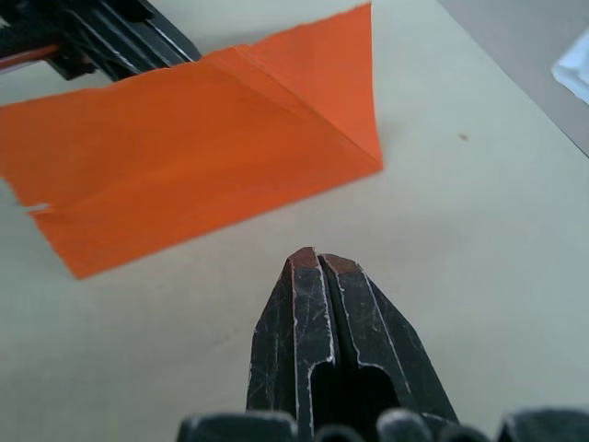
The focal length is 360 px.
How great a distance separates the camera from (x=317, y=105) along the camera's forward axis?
151mm

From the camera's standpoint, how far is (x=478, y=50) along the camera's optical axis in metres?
0.238

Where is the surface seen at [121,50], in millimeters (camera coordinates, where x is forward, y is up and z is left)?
(128, 60, 62)

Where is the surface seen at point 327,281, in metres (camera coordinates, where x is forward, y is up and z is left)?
(0.075, -0.013, -0.007)

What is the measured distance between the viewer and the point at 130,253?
14.4 centimetres

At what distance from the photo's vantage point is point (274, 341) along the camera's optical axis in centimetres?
6.3

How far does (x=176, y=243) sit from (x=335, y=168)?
3.09 inches

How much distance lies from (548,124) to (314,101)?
0.160 m

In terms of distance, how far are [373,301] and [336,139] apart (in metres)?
0.108

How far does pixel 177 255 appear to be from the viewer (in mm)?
148

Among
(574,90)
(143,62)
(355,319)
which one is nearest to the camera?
(355,319)

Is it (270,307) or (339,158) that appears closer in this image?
(270,307)

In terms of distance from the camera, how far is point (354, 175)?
0.567ft

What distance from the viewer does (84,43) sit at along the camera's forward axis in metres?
0.130

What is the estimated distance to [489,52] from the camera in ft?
0.786

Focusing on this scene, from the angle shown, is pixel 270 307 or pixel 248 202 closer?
pixel 270 307

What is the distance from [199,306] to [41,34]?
0.112m

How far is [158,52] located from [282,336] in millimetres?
113

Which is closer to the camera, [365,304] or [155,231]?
[365,304]

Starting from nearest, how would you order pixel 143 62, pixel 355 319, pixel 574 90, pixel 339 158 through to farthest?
pixel 355 319 → pixel 143 62 → pixel 339 158 → pixel 574 90

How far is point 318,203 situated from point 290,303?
10.1cm

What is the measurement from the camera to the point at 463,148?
193 mm

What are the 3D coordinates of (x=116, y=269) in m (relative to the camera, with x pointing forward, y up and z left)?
(0.141, -0.020, 0.071)
